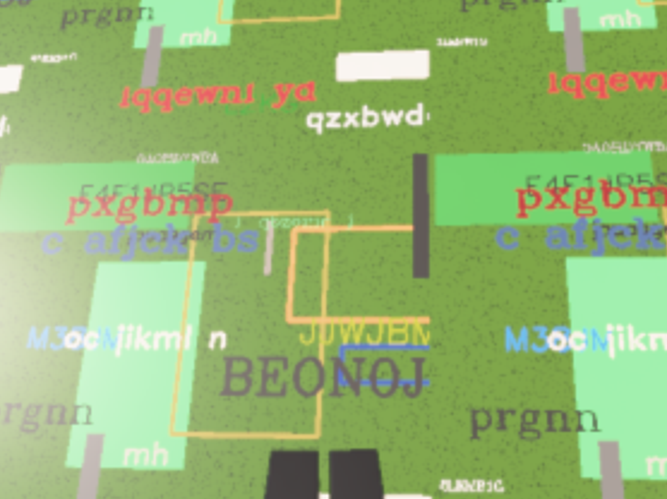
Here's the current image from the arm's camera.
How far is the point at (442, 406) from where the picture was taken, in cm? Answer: 39.8 cm
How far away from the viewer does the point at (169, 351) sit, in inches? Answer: 16.6 in
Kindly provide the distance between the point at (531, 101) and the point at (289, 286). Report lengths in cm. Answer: 14.1 cm
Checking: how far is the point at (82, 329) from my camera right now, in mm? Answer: 431 mm
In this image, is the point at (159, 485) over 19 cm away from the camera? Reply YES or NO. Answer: YES
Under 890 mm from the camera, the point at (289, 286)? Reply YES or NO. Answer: YES
